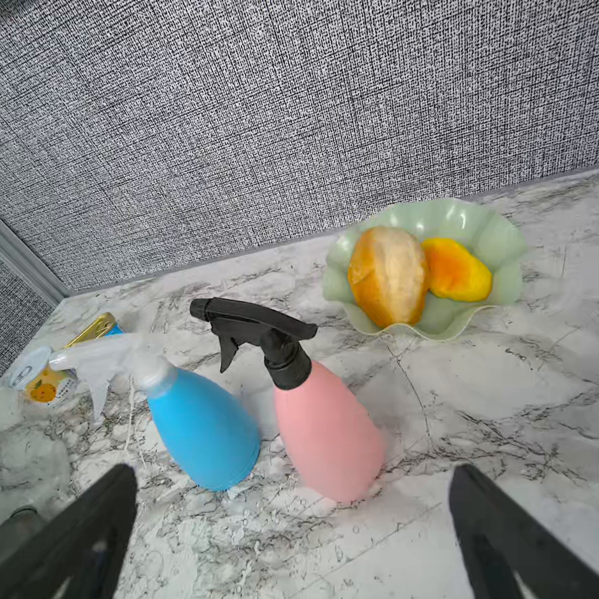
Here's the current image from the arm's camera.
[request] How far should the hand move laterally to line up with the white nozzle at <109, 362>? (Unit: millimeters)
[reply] left 155
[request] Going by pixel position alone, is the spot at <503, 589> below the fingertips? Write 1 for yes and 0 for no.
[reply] 1
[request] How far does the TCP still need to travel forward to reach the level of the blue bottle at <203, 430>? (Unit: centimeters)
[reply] 16.5
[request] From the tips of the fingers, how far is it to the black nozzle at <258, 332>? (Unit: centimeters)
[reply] 14.9
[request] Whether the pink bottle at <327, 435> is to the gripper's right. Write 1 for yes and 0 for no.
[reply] 1
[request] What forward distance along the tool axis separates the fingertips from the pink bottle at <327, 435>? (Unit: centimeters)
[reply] 13.0
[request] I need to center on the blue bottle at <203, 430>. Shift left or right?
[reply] left
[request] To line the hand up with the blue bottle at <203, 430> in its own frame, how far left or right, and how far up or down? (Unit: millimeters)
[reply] left 88 / down 157
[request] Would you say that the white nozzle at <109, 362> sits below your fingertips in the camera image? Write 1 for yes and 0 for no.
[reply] 0
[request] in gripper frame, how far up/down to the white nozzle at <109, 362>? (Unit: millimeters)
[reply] down 83
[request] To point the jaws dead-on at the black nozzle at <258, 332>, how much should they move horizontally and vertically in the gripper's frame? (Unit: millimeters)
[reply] left 28 / down 41
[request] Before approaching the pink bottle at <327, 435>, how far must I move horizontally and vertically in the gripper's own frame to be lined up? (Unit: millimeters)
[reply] right 23 / down 124
